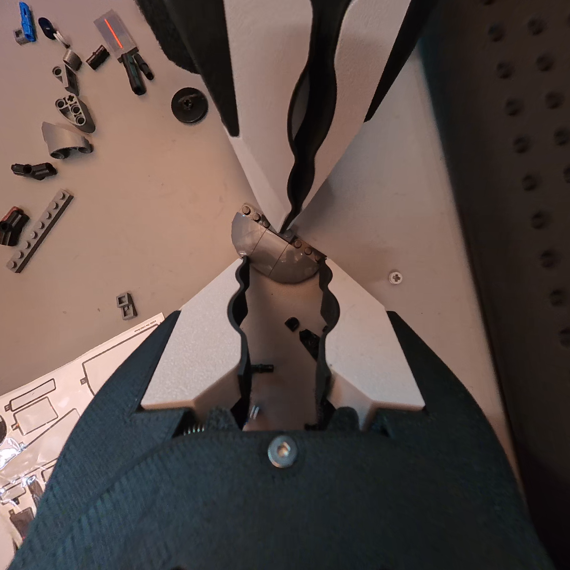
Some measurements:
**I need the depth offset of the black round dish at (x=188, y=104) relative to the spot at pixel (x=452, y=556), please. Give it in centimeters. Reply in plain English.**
Subtracting the depth of the spot at pixel (x=452, y=556) from that of the black round dish at (x=188, y=104) gives 12.4 cm.

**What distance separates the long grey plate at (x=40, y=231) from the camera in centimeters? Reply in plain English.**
The camera depth at the long grey plate at (x=40, y=231) is 16.0 cm.

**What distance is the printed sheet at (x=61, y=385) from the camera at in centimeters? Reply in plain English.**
Relative to the camera, the printed sheet at (x=61, y=385) sits at a depth of 15.9 cm.

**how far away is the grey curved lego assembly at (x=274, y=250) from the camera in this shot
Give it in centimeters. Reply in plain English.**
The grey curved lego assembly at (x=274, y=250) lies at roughly 15.0 cm from the camera.

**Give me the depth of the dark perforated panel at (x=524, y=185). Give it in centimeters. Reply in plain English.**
The range from the camera to the dark perforated panel at (x=524, y=185) is 13.3 cm.

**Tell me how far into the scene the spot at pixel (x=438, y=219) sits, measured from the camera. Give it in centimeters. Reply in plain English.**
The spot at pixel (x=438, y=219) has a depth from the camera of 15.5 cm.

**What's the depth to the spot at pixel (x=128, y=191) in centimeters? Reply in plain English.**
From the look of it, the spot at pixel (x=128, y=191) is 16.3 cm from the camera.

